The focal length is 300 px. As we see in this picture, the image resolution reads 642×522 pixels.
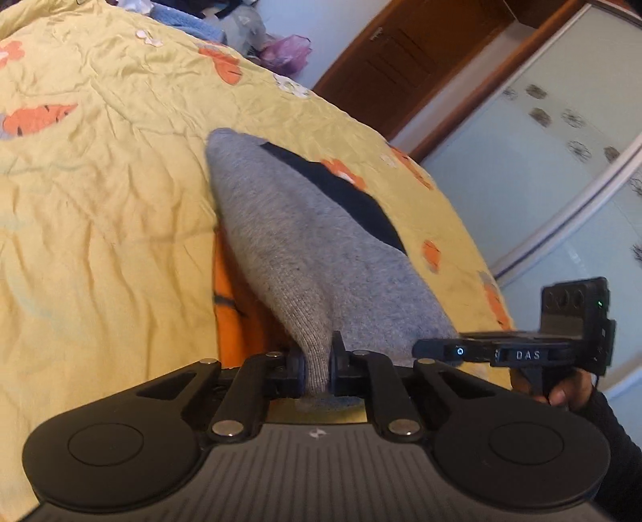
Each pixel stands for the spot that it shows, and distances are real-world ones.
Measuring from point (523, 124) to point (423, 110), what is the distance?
1.545m

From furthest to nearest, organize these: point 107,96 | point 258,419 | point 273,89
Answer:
point 273,89, point 107,96, point 258,419

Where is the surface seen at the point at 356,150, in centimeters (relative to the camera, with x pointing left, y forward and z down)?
(-8.1, 57.8, -23.8)

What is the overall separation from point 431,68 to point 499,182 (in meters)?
1.622

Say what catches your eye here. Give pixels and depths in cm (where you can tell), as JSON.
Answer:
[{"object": "wooden door", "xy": [401, 60], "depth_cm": 194.5}, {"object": "folded grey sweater", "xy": [321, 257]}, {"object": "sliding wardrobe panel", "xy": [562, 161], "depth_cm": 82.4}, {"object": "yellow flowered bedspread", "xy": [100, 221], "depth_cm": 16.6}]

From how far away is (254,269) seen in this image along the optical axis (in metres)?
0.170

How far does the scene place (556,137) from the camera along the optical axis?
84.8cm

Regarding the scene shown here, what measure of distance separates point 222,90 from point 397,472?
0.488 m

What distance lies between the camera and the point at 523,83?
99.2 centimetres

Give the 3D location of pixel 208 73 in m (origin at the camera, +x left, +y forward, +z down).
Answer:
(0.175, 0.390, -0.314)

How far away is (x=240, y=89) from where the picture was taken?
1.396 feet

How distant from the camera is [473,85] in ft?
6.340

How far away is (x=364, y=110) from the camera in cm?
229.2

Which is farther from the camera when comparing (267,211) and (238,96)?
(238,96)

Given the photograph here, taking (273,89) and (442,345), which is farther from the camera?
(273,89)

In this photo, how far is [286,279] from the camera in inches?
6.25

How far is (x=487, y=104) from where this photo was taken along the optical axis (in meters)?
1.176

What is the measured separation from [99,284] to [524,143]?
1439mm
